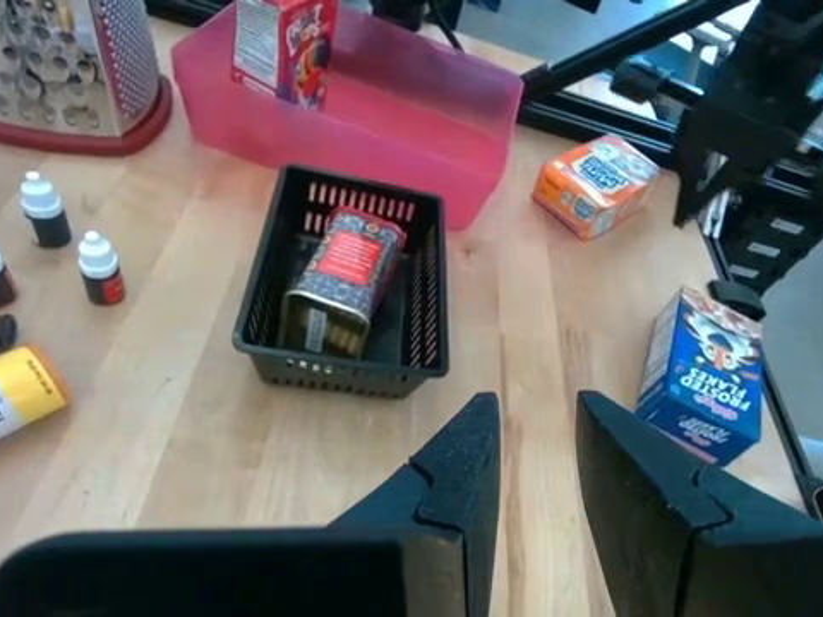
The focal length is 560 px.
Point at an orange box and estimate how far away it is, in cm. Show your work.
Position in the image: (606, 180)
Edge pixels: (566, 153), (628, 214)
Size in pixels = √((628 − 566)² + (214 − 153)²) = 87 px
True size ≈ 8.2 cm
Distance from the camera = focal length × true size / size in pixels = 560 × 8.2 / 87 = 52.8 cm
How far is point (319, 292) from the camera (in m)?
0.29
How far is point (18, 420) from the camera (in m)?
0.25
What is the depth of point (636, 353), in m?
0.44
